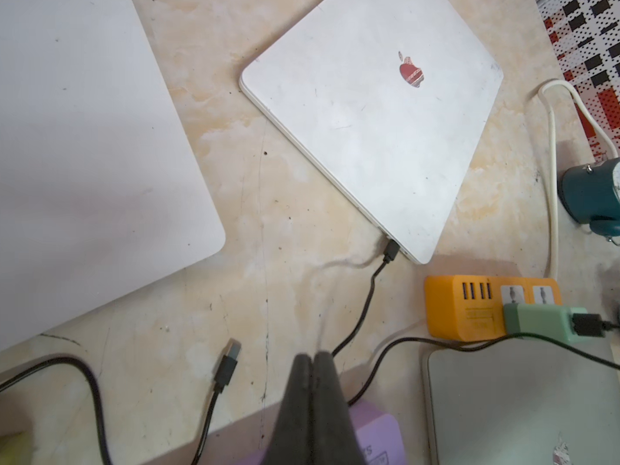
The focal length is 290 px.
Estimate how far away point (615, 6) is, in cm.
50.1
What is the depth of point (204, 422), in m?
0.167
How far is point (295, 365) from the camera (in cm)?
8.7
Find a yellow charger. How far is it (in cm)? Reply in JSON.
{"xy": [464, 299], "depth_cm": 24.0}
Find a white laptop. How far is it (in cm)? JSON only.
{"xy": [377, 82], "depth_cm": 27.5}
